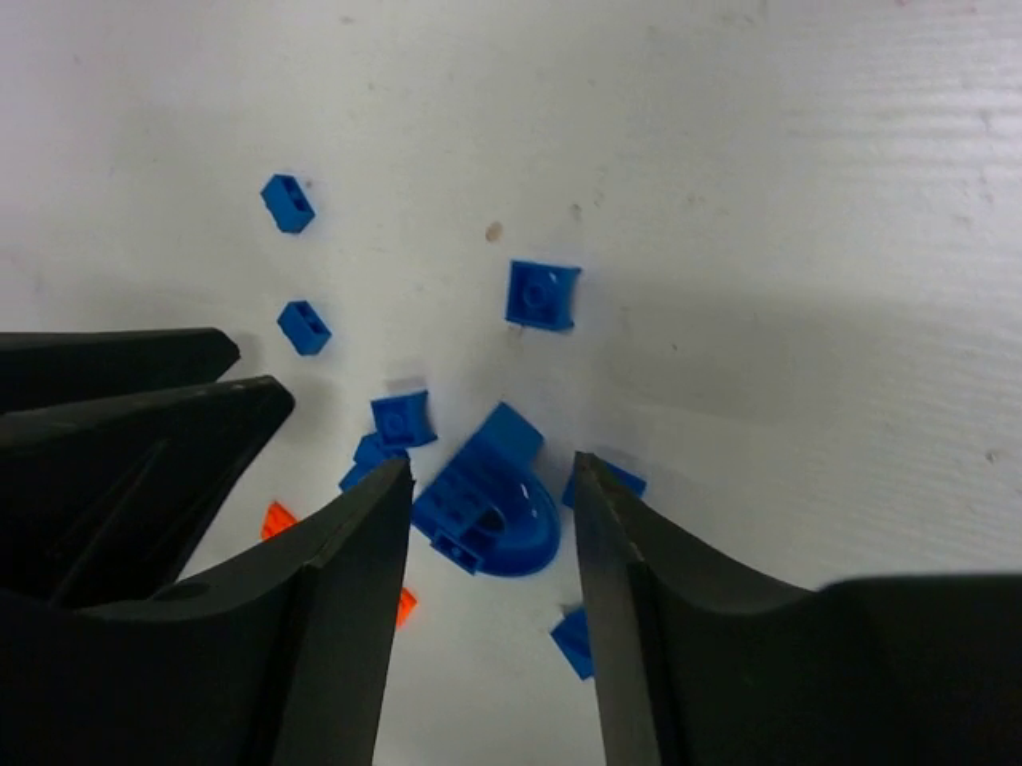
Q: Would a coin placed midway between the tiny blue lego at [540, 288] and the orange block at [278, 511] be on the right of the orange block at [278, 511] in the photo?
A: yes
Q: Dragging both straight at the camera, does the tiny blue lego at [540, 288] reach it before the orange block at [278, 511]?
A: yes
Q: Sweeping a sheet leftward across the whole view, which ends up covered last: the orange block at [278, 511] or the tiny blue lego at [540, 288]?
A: the orange block
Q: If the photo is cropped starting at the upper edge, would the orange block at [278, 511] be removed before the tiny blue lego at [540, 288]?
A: no
